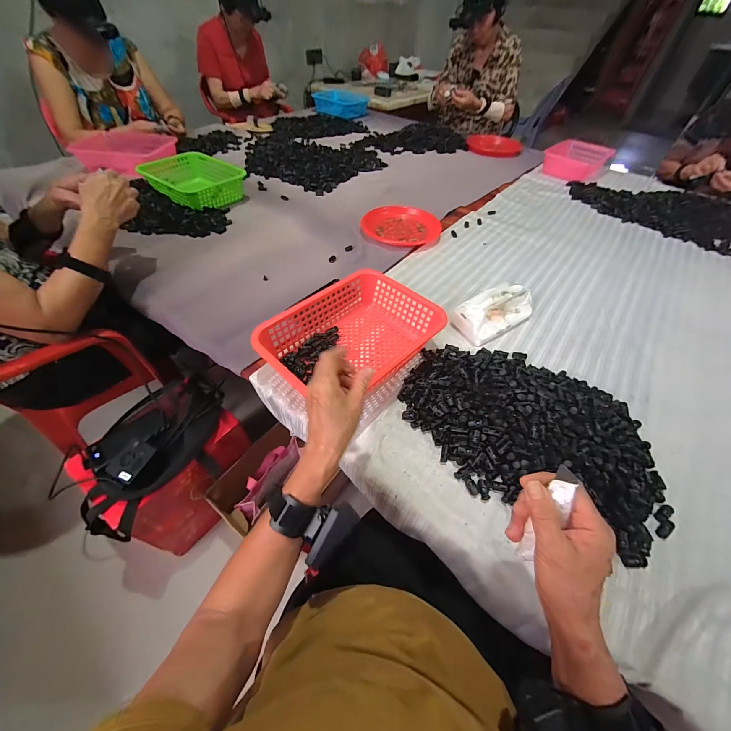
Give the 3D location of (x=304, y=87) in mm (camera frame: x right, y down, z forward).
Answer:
(-426, -1951, 2202)

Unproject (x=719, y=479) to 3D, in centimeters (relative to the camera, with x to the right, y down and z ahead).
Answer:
(53.5, 17.2, 47.4)

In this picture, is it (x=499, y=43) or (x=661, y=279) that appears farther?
(x=499, y=43)

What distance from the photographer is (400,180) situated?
3.717 ft

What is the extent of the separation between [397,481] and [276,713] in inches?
10.45

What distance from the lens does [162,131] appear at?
1.185m

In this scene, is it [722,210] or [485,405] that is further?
[722,210]

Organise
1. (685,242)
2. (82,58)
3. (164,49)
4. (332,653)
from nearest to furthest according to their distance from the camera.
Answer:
(332,653)
(685,242)
(82,58)
(164,49)

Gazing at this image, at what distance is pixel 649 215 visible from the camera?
96.5 cm

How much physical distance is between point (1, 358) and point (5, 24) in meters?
1.616

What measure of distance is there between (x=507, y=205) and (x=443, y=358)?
2.519ft

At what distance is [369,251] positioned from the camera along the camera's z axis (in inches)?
32.12

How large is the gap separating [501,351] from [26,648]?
1.136 m

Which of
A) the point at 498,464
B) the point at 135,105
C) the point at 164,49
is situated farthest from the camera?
the point at 164,49

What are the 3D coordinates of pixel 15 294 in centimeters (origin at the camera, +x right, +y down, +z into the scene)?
(-59.1, -12.0, 53.0)

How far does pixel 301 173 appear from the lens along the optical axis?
1.058 m

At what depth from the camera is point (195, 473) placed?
0.704 metres

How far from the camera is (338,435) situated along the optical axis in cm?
34.2

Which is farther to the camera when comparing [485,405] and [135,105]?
[135,105]

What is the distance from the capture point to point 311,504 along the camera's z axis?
1.102 feet

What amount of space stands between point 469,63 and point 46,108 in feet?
5.478

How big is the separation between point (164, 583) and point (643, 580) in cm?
95.4

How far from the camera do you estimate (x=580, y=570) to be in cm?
25.2
